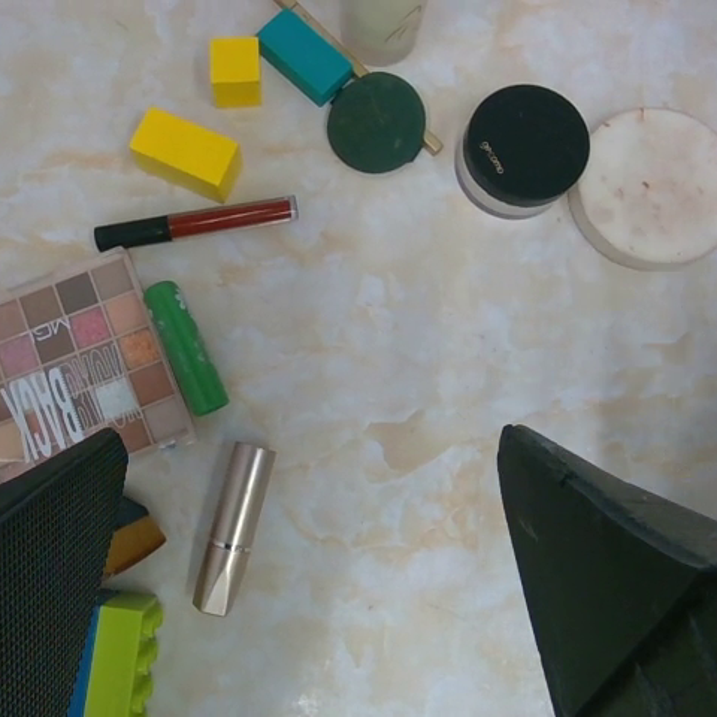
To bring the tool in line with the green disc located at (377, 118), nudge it right.
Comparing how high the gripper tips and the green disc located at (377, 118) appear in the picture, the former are lower.
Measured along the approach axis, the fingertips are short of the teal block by 26 centimeters.
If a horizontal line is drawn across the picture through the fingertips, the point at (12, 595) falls below it.
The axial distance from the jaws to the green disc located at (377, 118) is 23 centimeters.
